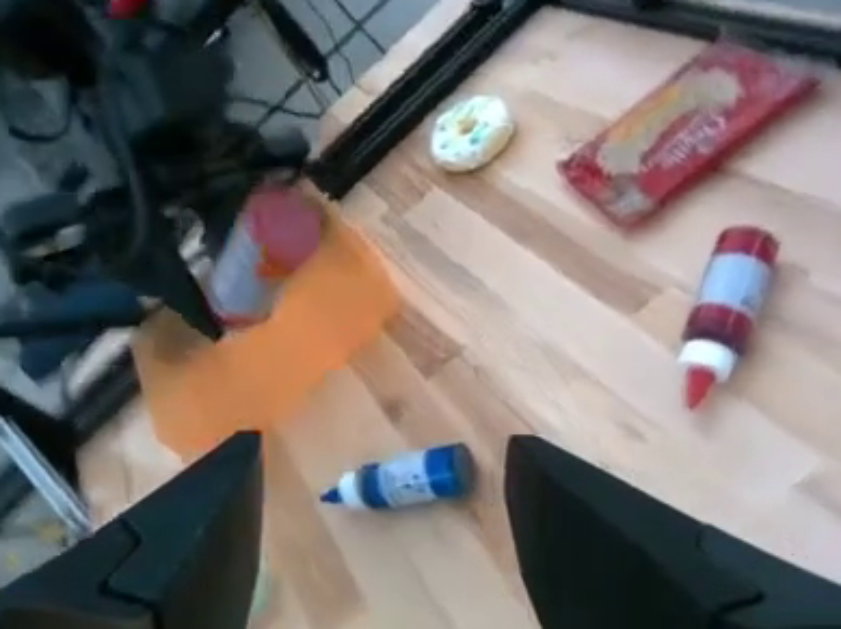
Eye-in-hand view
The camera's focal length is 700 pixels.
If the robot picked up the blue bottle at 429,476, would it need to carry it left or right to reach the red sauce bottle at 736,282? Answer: right
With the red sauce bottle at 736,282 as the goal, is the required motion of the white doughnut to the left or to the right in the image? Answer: right
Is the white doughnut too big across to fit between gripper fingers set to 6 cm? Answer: yes
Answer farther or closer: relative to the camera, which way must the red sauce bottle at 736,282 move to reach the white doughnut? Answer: farther
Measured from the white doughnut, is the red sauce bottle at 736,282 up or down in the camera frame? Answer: down
